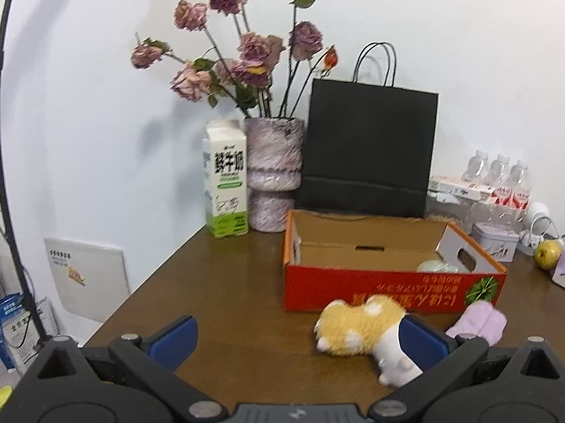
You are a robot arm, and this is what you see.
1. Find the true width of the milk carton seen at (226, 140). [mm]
About 81 mm.
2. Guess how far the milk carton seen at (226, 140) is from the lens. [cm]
About 56.8 cm.
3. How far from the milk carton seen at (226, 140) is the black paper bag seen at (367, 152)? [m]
About 0.271 m.
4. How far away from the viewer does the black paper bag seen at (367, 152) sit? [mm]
About 588 mm.
